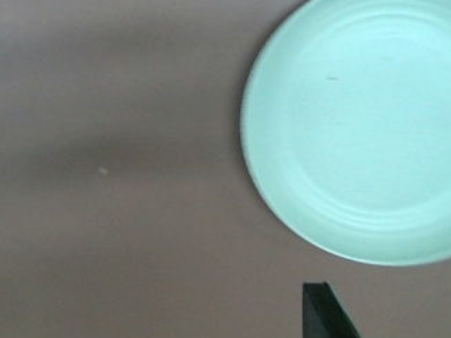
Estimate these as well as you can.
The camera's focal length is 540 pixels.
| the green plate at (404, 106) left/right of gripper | right |
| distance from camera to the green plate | 42 cm |
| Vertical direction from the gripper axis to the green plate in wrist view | up |
